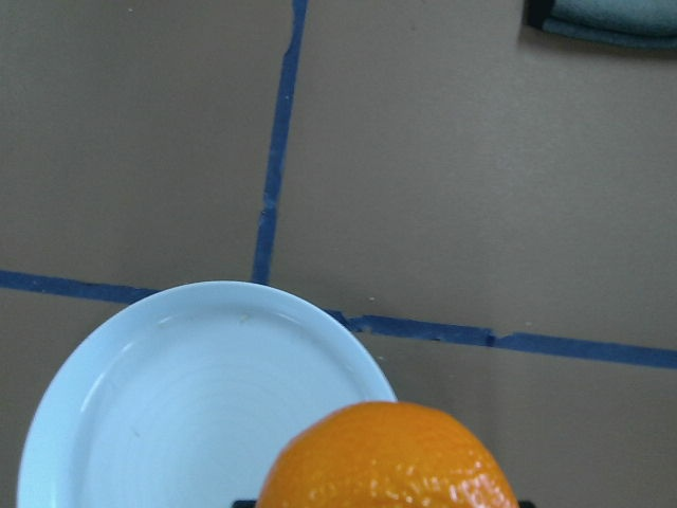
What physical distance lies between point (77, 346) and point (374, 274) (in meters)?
0.169

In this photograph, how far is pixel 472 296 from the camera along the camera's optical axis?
0.266 meters

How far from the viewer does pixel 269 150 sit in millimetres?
291

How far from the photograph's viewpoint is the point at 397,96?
29.5 cm

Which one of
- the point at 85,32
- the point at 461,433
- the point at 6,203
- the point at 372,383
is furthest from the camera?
the point at 85,32

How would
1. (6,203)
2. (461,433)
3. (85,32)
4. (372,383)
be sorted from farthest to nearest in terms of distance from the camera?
(85,32)
(6,203)
(372,383)
(461,433)

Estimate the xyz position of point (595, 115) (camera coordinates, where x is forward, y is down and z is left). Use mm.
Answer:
(287, -80, -150)

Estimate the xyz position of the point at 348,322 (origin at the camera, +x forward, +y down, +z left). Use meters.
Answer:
(0.265, 0.038, -0.005)

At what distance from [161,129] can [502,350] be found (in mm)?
236

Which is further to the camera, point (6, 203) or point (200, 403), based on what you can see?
point (6, 203)

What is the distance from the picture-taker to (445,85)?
0.296m

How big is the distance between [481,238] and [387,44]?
0.135 metres

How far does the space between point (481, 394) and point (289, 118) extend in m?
0.191

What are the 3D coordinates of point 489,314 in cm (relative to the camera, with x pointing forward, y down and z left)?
(26.3, 3.4, -8.0)

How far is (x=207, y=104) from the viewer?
300 mm

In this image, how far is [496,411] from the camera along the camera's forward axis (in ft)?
0.824

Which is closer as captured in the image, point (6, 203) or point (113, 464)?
point (113, 464)

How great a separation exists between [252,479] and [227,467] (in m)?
0.014

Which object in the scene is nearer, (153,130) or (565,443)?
(565,443)

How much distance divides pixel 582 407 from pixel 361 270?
13.4 cm

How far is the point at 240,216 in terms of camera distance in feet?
0.927

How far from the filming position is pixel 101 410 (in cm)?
25.4

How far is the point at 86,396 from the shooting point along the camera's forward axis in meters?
0.251
